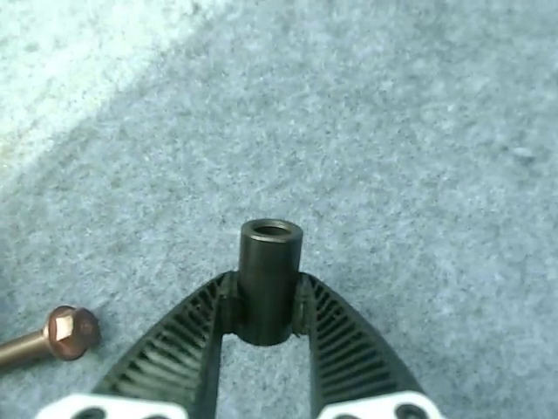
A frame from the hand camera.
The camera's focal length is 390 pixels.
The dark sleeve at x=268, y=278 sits 11.2 cm from the camera.
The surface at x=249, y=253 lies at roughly 11.1 cm from the camera.
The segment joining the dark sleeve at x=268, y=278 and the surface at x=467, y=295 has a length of 8.3 cm.
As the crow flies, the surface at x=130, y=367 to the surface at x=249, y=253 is 4.1 cm.
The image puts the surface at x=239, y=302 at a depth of 11.7 cm.
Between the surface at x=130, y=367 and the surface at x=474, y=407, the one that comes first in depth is the surface at x=130, y=367.
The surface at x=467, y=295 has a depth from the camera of 14.9 cm.
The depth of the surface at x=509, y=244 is 14.9 cm.
